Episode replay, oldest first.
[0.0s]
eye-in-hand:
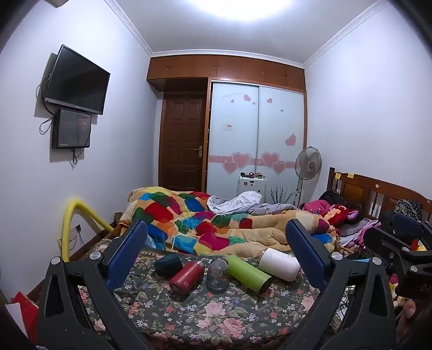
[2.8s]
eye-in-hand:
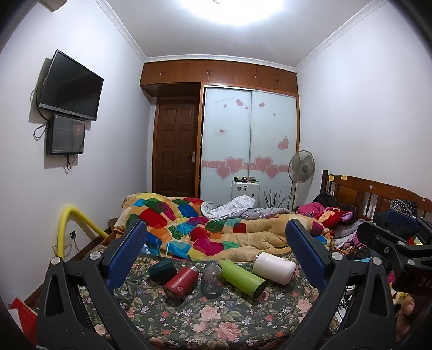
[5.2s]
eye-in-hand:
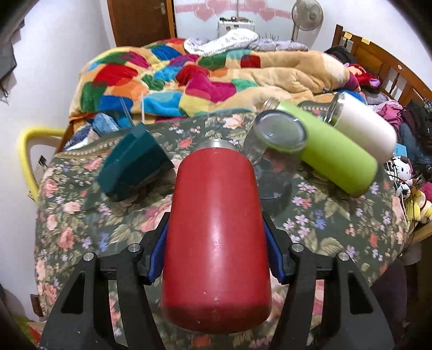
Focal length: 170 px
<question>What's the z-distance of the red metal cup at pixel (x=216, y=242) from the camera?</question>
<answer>0.08 m</answer>
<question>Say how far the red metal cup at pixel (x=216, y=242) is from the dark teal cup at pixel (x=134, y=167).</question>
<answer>0.13 m</answer>
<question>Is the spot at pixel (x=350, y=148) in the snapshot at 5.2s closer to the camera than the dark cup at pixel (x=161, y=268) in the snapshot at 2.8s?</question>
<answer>yep</answer>
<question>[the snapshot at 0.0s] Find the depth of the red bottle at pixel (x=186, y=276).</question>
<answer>0.40 m</answer>
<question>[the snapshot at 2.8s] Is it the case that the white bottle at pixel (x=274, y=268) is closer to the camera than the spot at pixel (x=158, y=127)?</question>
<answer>yep</answer>
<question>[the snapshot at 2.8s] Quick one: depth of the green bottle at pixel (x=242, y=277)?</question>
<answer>0.42 m</answer>
